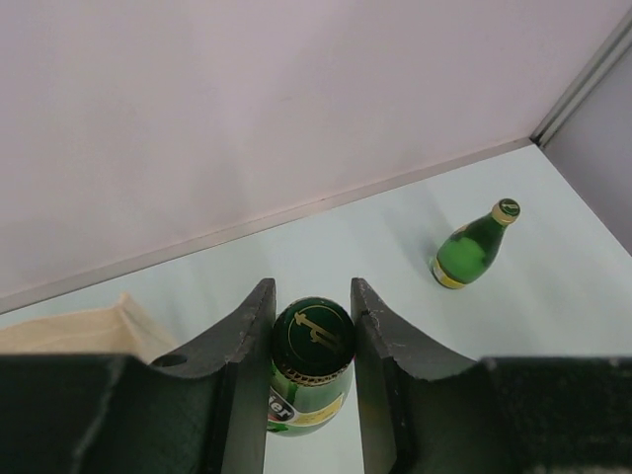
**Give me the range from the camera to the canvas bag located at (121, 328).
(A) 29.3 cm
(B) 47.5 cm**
A

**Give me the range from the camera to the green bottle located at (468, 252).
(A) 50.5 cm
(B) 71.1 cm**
A

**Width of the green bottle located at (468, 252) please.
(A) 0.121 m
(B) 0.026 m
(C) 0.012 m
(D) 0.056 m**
D

